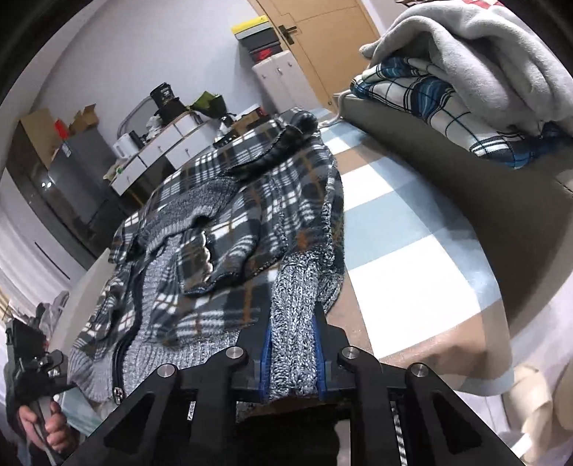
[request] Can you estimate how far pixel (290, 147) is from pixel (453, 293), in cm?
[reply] The distance is about 27.1 cm.
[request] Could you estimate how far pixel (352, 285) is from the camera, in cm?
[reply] Roughly 13.7 cm from the viewpoint.
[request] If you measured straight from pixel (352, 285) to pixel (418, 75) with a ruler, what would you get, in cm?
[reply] My estimate is 17.9 cm.
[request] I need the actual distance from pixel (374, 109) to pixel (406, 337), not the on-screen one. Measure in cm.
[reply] roughly 24.3 cm
